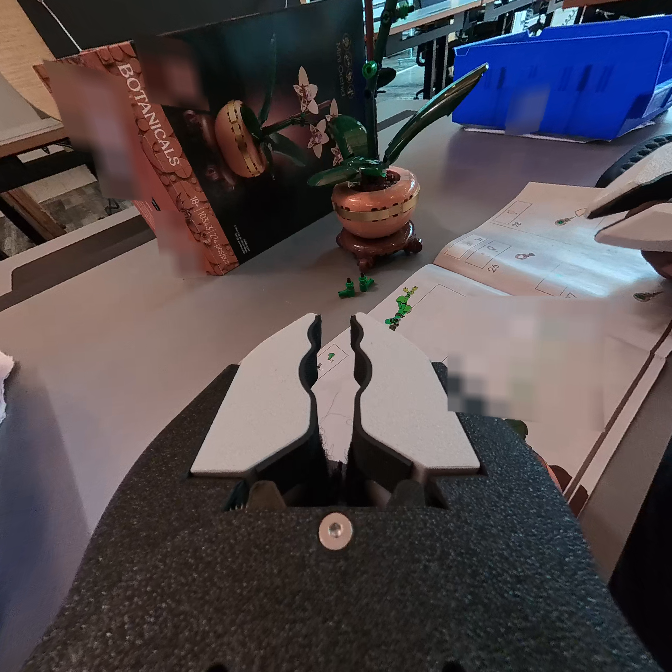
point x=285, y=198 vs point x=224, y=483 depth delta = 27.5 centimeters
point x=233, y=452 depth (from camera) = 6.7 centimeters
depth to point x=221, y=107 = 25.3 centimeters
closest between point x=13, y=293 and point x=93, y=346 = point x=93, y=346
